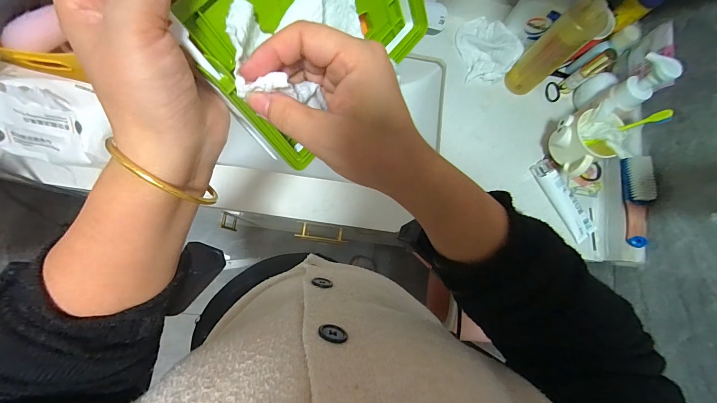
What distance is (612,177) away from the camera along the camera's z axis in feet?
2.011

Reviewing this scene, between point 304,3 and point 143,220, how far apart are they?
165 mm

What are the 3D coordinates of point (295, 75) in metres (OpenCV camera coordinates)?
(-0.041, -0.081, 0.201)

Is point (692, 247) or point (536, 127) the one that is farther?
point (536, 127)

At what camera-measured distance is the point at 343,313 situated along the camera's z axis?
25.2 centimetres

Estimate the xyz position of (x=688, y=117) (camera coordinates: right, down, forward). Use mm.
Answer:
(566, -144, 536)

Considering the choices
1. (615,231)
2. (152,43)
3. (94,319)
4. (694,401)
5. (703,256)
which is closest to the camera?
(152,43)

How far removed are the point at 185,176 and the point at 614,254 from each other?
0.716 meters

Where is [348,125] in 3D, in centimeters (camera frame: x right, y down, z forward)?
(-0.6, -4.1, 16.7)

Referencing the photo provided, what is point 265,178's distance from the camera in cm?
57.2

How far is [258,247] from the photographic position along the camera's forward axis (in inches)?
54.57

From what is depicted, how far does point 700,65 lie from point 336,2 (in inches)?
26.18

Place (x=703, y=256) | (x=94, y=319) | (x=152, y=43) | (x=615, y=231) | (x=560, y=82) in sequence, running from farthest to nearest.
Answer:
(x=560, y=82) > (x=615, y=231) > (x=703, y=256) > (x=94, y=319) > (x=152, y=43)

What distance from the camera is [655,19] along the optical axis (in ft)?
2.000

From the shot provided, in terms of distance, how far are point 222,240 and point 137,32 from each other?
1.297 metres

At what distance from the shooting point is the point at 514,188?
24.34 inches

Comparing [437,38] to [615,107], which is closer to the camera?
[615,107]

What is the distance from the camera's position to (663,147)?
565 mm

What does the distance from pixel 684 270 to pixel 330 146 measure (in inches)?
25.45

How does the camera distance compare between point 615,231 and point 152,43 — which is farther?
point 615,231

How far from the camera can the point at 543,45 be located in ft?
1.784

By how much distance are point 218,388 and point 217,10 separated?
0.211m

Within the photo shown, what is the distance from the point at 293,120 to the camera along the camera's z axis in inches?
6.71
